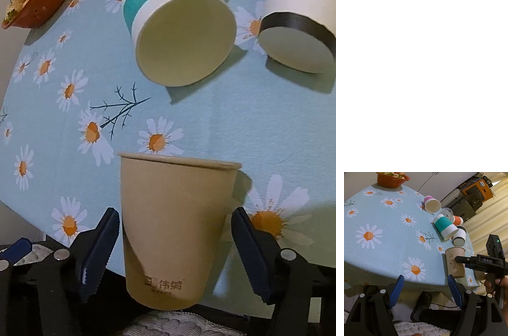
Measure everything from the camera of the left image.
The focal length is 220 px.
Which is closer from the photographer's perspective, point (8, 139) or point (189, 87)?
point (189, 87)

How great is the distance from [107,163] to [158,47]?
0.11 metres

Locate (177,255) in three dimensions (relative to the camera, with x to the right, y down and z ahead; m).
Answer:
(0.005, 0.042, 0.099)

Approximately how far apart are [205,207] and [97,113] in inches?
6.20

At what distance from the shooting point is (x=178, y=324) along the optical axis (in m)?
0.37

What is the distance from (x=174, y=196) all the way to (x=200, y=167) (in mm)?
17

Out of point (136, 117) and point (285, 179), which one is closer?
point (285, 179)

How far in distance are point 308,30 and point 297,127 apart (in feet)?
0.22

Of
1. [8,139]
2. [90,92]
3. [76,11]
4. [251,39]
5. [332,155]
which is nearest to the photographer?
[332,155]

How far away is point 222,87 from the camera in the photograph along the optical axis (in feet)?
0.51

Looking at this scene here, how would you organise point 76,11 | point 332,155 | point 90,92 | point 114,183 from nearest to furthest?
point 332,155 < point 114,183 < point 90,92 < point 76,11

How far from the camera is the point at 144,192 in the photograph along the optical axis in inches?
3.83

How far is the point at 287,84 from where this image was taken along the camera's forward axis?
0.435ft

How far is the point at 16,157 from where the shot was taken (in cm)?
27.8

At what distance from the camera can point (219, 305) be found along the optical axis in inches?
5.43

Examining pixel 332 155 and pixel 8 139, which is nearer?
pixel 332 155

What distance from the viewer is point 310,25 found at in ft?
0.26

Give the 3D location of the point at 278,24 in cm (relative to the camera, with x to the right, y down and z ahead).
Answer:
(6.2, -8.0, 9.0)

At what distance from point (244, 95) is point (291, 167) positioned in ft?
0.20

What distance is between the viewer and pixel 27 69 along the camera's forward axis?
30.4 cm

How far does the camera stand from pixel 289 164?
12.9 centimetres

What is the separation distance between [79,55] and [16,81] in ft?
0.65

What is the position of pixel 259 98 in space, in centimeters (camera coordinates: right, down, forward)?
(6.6, -4.9, 14.1)
